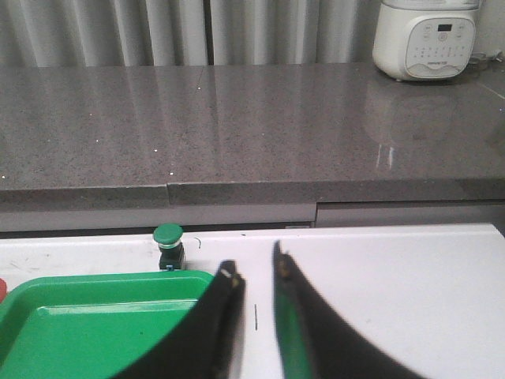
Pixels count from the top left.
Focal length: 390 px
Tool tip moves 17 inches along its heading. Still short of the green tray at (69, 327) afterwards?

Nope.

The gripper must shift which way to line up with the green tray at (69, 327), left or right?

Left.

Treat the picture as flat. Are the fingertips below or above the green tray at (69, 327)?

Above.

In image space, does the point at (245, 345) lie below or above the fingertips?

Below.

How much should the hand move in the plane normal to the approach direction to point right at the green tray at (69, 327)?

Left by 8.7 inches and down by 10.1 inches.

